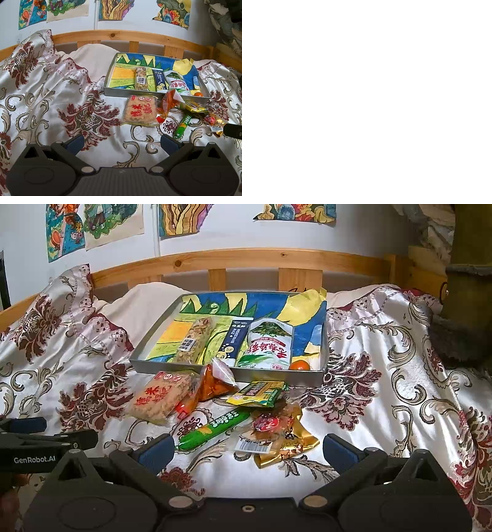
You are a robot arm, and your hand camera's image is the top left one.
Looking at the pillow near (92, 59) and the rice cracker pack near (140, 112), what sits nearer the lens is the rice cracker pack.
In camera coordinates, the green sausage stick near (183, 124) has a depth of 23.7cm.
From the lens, the grey tray near (115, 93) is about 35.3cm away.
From the viewpoint of this photo, the point at (142, 41) is 53.8cm away.
The z-distance from the camera to the point at (132, 115) is 26.1cm.
